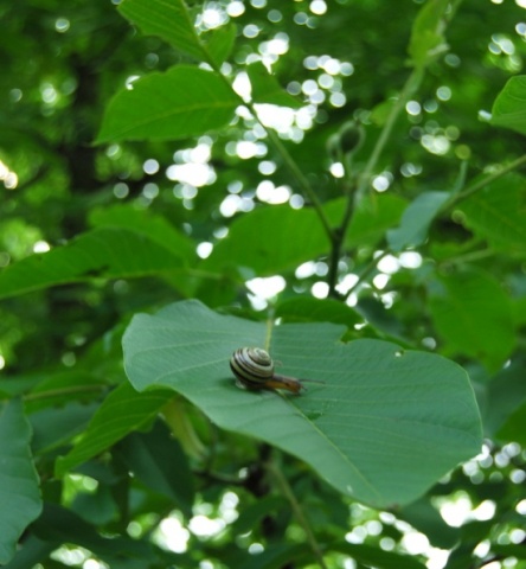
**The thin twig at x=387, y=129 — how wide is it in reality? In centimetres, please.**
0.4 cm

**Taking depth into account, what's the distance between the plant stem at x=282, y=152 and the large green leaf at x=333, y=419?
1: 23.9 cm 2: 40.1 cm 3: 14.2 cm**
1

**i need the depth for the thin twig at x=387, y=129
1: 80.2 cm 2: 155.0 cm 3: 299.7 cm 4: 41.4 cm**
1

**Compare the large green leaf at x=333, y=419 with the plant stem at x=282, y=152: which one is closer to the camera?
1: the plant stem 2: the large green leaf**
2

